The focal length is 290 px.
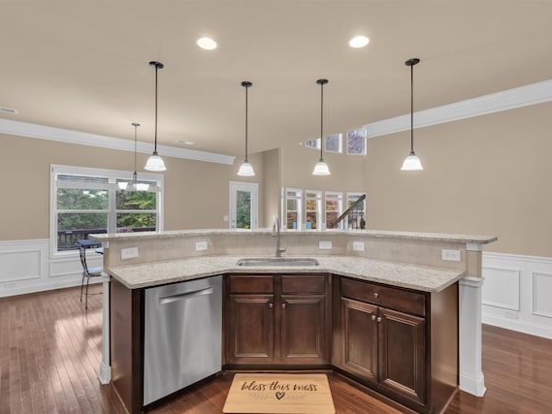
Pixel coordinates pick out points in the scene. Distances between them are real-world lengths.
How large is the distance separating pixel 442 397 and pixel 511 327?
204 centimetres

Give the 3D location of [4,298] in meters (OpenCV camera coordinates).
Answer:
(-4.21, 1.42, 4.69)

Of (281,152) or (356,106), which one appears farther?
(281,152)

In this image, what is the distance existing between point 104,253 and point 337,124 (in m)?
3.64

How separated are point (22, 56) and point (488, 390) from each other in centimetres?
487

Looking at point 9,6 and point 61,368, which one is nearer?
point 9,6

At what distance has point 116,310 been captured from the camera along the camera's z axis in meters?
2.29

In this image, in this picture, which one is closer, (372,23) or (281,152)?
(372,23)

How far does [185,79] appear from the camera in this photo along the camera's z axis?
3127 mm

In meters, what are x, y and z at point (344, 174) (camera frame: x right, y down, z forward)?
(2.51, -1.20, 10.65)

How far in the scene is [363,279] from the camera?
2.29 metres

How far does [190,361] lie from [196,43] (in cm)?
254

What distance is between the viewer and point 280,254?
3.07m

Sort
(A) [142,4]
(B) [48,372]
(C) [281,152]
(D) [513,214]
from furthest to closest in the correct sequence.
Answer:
(C) [281,152]
(D) [513,214]
(B) [48,372]
(A) [142,4]

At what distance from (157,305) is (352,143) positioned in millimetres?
10381

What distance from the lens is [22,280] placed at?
4.92 meters

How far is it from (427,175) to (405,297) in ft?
8.76

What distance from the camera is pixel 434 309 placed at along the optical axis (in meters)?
1.98

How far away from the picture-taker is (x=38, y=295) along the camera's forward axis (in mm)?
4850

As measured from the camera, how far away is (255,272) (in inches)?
98.1

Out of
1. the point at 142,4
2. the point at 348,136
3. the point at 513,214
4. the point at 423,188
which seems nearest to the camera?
the point at 142,4

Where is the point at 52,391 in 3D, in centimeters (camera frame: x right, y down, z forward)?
(-174, 144, 234)

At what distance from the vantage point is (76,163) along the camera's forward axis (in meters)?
5.43
